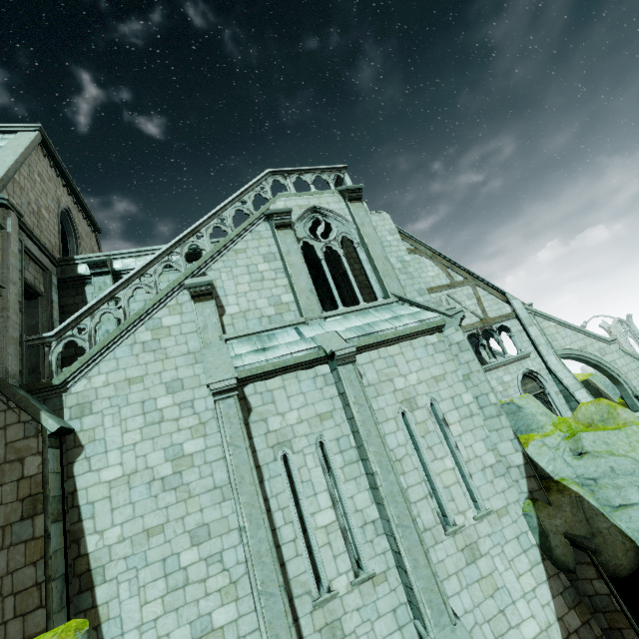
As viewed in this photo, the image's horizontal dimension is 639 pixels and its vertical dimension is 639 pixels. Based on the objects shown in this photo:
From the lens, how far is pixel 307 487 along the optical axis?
7520 millimetres

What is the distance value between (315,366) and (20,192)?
11604mm

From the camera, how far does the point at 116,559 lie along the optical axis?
7.02 meters

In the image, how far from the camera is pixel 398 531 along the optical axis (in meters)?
7.06

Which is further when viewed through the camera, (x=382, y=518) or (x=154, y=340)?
(x=154, y=340)

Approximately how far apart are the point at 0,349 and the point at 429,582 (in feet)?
36.3

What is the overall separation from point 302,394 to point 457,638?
5.79m

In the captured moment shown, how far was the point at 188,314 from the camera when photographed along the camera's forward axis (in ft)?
31.7

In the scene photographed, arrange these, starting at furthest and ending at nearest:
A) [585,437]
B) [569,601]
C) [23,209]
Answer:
[23,209], [585,437], [569,601]

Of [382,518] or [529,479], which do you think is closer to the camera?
[382,518]

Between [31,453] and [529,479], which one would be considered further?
[529,479]

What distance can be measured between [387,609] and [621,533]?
6.19 meters

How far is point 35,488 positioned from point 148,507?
2268 millimetres

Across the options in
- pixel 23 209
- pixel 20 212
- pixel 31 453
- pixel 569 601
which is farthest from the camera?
pixel 23 209

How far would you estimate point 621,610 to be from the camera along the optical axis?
287 inches

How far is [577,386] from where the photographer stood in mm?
15094

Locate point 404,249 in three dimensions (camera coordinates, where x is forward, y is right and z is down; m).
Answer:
(16.22, 4.33, -3.57)

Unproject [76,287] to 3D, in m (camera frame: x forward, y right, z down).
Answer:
(11.77, -8.96, -1.20)

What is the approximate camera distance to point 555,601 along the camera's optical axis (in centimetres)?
754

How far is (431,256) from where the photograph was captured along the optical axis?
1719 centimetres

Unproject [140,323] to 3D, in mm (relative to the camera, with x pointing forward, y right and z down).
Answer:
(9203, -5162, 129)

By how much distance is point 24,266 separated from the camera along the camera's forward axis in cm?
980

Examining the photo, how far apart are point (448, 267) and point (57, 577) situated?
1809cm
